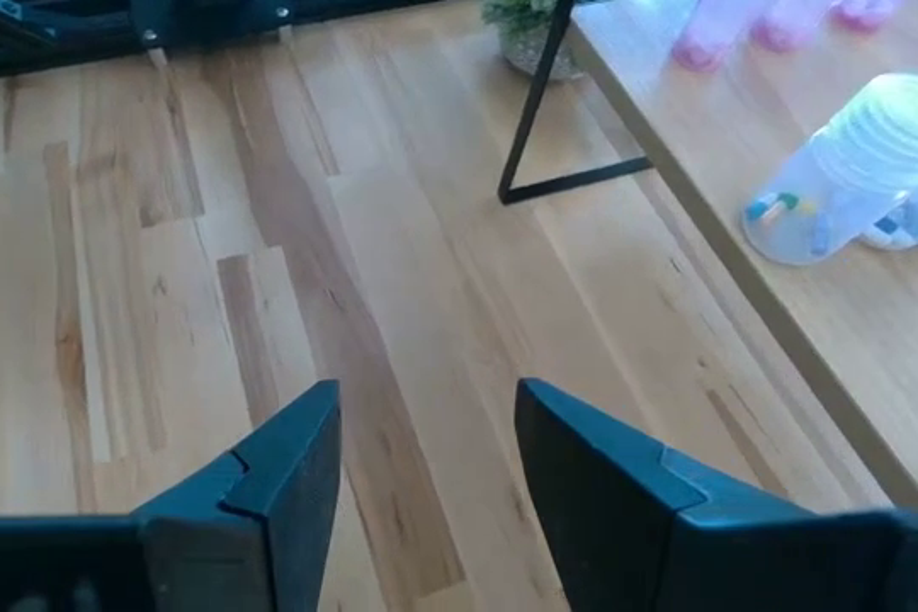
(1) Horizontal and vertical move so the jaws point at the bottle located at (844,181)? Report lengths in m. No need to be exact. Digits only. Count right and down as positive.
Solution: [+0.13, -0.03]
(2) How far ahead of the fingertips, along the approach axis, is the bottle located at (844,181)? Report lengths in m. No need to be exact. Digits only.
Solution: 0.08
